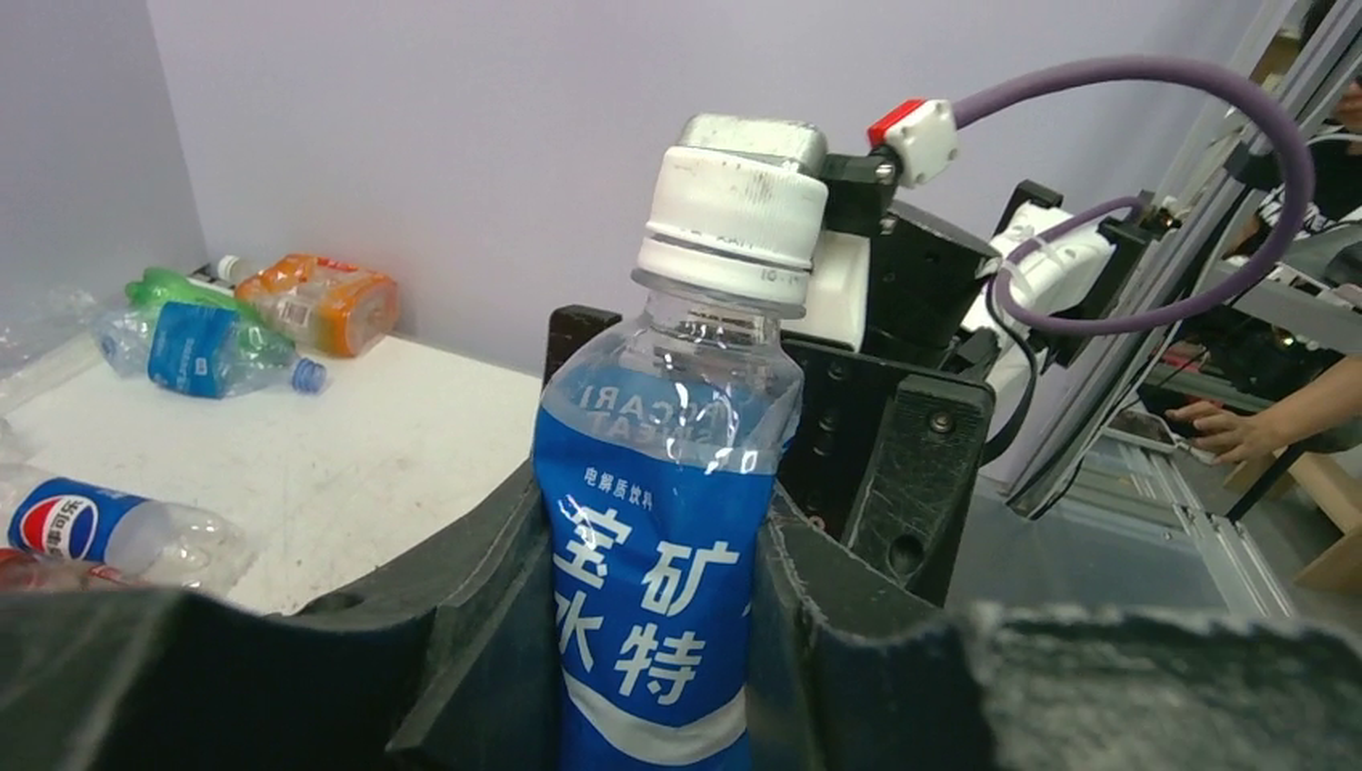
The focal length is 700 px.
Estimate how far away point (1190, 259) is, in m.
0.595
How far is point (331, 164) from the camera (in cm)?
76.6
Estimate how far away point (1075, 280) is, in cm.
42.3
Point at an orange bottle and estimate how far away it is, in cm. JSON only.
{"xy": [323, 301], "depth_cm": 74.3}
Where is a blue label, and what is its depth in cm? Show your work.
Pixel: (63, 521)
Opposite edges: (65, 558), (84, 485)
Apparent size = sqrt((84 - 65)^2 + (558 - 485)^2) = 75 px
Actual size: about 5.3 cm
Depth = focal length * actual size / apparent size = 700 * 5.3 / 75 = 49.5 cm
